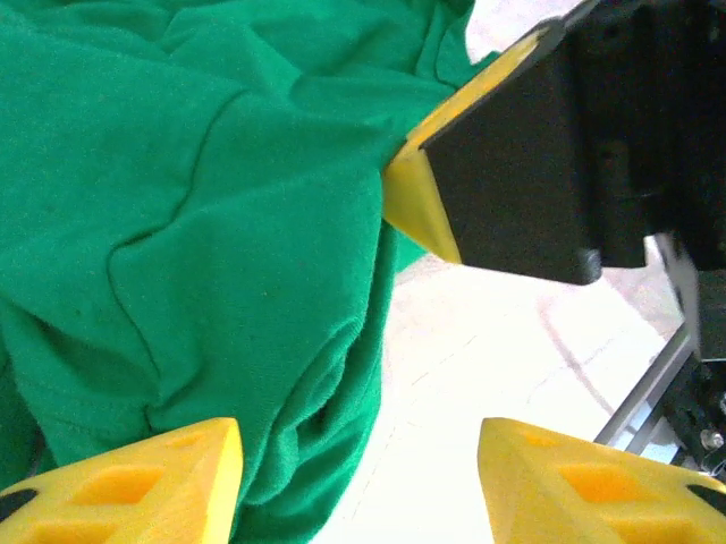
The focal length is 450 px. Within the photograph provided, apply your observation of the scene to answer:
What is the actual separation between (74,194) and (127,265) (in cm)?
3.4

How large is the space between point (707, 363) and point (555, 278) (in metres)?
0.302

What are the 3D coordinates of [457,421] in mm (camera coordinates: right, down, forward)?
(52, 76, 230)

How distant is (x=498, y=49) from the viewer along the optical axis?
36.5cm

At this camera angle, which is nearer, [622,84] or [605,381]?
[622,84]

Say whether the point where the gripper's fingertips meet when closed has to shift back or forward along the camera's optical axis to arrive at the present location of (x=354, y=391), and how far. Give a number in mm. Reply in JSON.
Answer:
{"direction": "forward", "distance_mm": 48}

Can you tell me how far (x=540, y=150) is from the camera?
3.84 inches

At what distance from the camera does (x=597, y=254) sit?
4.38 inches

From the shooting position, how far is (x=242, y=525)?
160mm

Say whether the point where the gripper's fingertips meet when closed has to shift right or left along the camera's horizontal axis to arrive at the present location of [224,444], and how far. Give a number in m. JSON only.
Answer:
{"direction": "left", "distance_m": 0.025}

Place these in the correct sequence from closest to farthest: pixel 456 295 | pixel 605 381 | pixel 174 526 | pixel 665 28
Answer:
pixel 174 526, pixel 665 28, pixel 456 295, pixel 605 381

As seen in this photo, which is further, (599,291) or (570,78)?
(599,291)

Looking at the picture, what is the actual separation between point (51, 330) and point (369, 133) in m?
0.104

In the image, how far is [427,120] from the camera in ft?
0.460

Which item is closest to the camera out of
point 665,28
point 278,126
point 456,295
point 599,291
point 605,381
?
point 665,28

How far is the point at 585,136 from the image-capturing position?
98 mm

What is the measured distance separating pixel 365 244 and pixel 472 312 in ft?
0.529

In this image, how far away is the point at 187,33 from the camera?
0.191 m

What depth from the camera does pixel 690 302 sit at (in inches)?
3.57

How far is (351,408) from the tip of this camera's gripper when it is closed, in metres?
0.051

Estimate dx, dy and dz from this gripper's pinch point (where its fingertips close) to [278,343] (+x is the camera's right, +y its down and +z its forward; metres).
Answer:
(-0.021, -0.017, 0.023)

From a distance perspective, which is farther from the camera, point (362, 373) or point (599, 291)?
point (599, 291)

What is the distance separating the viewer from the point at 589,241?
0.354 ft

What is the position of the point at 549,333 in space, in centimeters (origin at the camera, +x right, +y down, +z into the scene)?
(12.1, 3.8, 27.9)

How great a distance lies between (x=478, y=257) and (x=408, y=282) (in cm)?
12.8

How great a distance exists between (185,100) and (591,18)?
10.8cm

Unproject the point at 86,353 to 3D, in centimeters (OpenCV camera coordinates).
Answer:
(-7.5, 2.2, 12.3)
